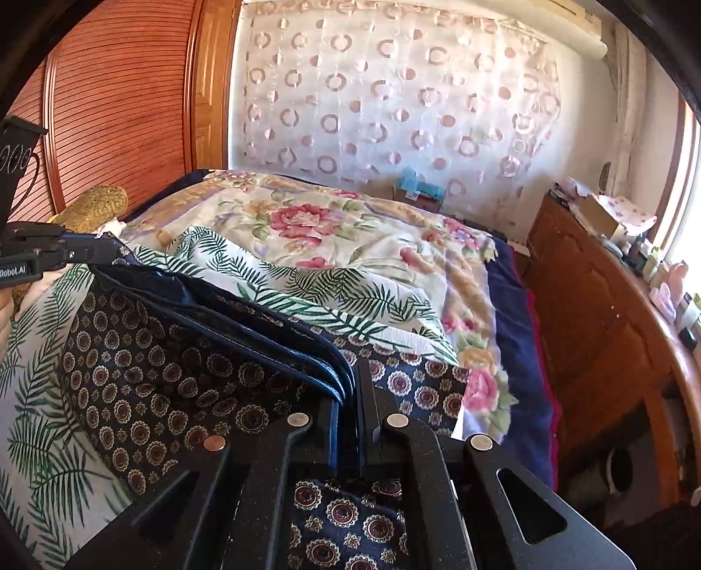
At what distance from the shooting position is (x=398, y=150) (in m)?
1.531

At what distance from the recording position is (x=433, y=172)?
1.552 meters

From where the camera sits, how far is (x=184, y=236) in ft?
1.734

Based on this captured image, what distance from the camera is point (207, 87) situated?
1245 mm

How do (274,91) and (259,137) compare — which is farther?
(259,137)

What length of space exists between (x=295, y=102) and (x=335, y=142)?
1.338ft

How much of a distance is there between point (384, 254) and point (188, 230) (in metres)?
0.544

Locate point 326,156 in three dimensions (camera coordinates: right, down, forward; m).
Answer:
(-0.160, -0.951, 1.664)

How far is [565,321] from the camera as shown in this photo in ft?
3.397

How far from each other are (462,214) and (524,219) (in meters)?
0.453

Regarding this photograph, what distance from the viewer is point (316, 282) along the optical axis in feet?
1.642

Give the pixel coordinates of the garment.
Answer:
[154, 373]

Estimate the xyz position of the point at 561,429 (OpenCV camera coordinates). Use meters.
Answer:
(0.935, 0.581, 0.834)

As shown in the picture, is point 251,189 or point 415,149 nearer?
point 251,189

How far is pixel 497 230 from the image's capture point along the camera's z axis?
1.637m

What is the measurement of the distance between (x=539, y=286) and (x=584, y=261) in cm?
41.5

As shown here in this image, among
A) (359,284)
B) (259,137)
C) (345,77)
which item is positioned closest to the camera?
(359,284)

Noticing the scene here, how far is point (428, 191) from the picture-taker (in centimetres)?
153.7
